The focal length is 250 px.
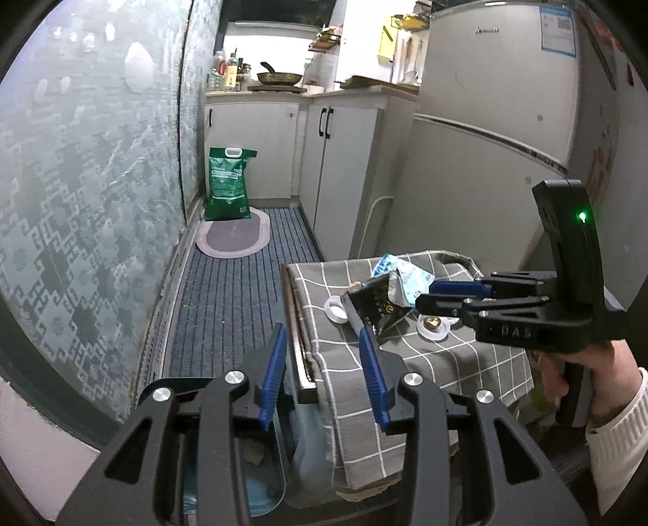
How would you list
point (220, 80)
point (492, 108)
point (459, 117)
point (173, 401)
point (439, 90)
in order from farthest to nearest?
point (220, 80)
point (439, 90)
point (459, 117)
point (492, 108)
point (173, 401)

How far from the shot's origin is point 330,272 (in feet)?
1.028

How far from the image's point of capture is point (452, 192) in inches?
16.28

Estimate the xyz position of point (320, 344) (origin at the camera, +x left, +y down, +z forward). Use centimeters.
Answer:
(0.1, 7.0, 22.1)

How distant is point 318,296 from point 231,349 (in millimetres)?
554

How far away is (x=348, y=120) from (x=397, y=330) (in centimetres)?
72.1

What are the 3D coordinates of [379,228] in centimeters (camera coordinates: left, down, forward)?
(-17.0, -11.5, 70.8)

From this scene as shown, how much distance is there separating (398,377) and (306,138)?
4.735ft

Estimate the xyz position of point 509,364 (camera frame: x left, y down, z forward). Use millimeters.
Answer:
(-228, 118, 221)

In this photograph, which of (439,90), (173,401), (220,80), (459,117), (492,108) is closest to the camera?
(173,401)

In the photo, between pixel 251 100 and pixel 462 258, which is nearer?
pixel 462 258

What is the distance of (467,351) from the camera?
21.9cm

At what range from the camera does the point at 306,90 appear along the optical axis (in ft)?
3.794

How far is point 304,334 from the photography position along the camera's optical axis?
0.758 ft

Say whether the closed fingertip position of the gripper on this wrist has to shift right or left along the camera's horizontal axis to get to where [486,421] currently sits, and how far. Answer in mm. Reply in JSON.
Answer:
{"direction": "right", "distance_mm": 50}

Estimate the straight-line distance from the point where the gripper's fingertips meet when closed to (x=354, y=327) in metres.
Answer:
0.117

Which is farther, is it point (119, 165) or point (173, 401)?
point (119, 165)

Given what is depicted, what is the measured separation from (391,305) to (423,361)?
0.071 metres

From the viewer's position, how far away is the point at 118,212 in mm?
404

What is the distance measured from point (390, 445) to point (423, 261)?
25.4cm

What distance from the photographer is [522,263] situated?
0.285 m

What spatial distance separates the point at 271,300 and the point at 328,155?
1.998 ft

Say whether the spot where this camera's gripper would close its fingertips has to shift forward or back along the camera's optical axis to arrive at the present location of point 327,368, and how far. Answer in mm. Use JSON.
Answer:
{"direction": "forward", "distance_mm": 62}

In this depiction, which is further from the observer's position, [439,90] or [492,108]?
[439,90]

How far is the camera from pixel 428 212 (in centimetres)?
49.7

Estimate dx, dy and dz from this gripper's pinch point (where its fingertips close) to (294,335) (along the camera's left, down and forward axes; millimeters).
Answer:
(25, 29, 98)

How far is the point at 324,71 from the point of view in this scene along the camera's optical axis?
130.3 cm
